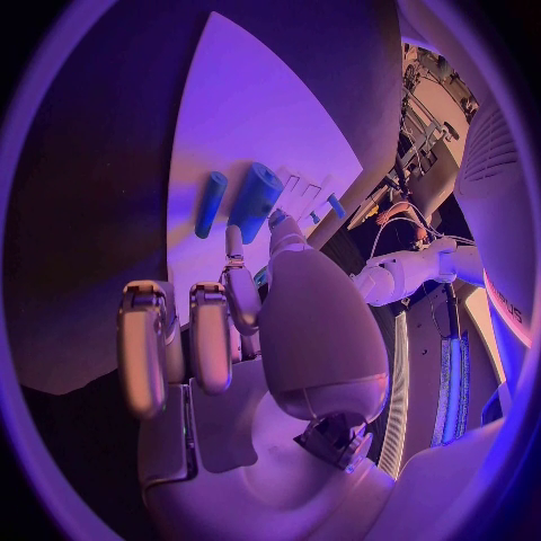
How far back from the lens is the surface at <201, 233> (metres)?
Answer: 0.123 metres
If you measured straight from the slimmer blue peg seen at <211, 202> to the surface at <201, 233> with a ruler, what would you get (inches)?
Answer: 1.1 inches
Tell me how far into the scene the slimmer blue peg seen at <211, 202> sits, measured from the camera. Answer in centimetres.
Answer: 10.5 centimetres
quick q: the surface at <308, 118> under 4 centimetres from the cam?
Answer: No
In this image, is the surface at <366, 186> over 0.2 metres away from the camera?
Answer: Yes
